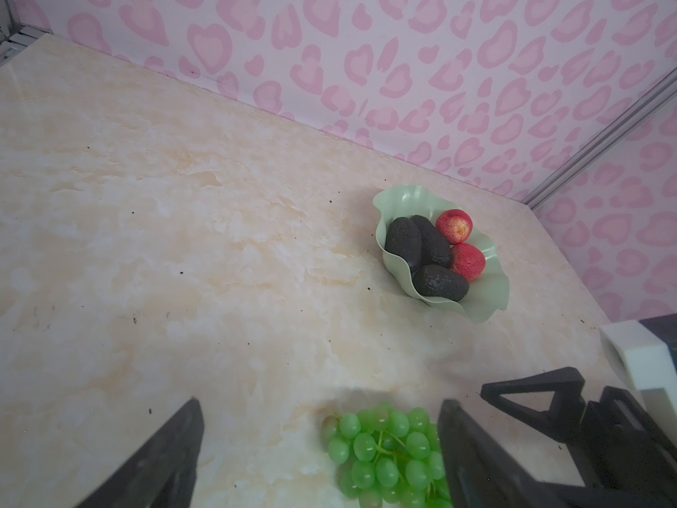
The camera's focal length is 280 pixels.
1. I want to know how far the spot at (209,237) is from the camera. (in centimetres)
Its depth is about 32.8 cm.
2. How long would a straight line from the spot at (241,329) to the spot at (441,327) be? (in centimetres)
roughly 27.7 cm
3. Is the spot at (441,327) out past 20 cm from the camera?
Yes
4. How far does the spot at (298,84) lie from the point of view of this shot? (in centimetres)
Approximately 55.2 cm.
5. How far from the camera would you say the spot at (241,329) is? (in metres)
About 0.285 m.
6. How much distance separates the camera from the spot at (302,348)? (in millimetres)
Its depth is about 302 mm.
